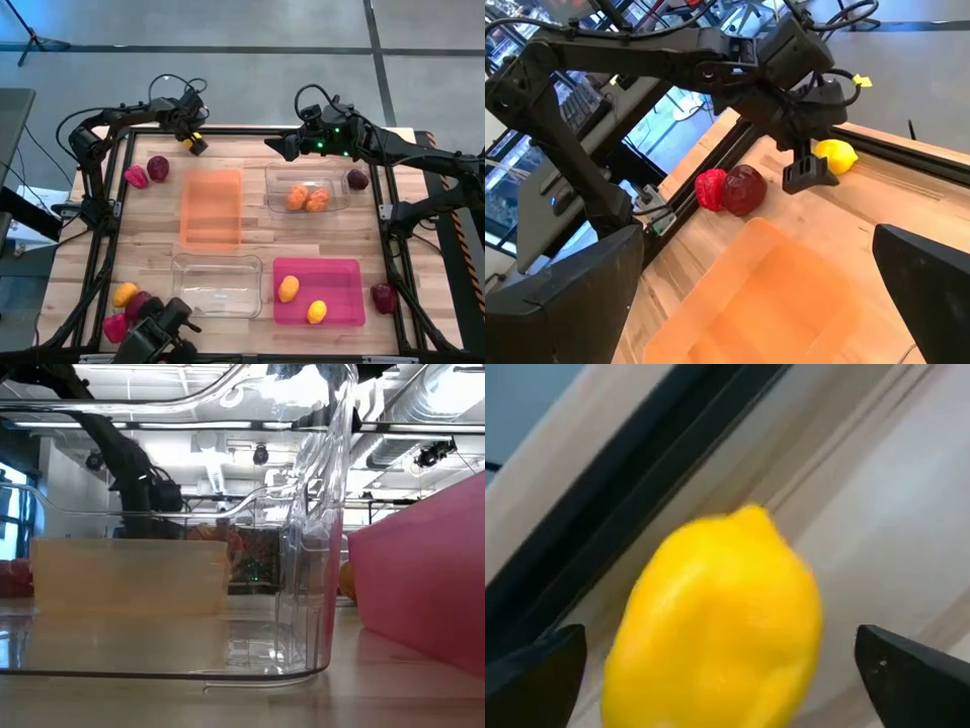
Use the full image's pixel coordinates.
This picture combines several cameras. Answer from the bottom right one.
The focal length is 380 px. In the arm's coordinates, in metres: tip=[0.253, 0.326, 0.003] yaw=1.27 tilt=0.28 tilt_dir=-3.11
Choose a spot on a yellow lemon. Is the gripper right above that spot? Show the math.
Yellow lemon: pixel (712, 646)
Where the gripper would land: (725, 645)
Error right in the image: about -0.003 m
Error up in the image: about 0.009 m
Image right, in the arm's axes = (cos(yaw), sin(yaw)) = (cos(1.27), sin(1.27)) = (0.296, 0.955)
Image up, in the arm's axes = (-sin(yaw), cos(yaw)) = (-0.955, 0.296)
Move = error right * image right + error up * image up = -0.003 * (0.296, 0.955) + 0.009 * (-0.955, 0.296) = (-0.009, 0.000) m
Target = tip + move = (0.253, 0.326) + (-0.009, 0.000) = (0.244, 0.326) m
Distance to move = sqrt((-0.009)^2 + 0.000^2) = 0.009 m
Lined up (within 0.02 m)? 0.009 < 0.02, so yes
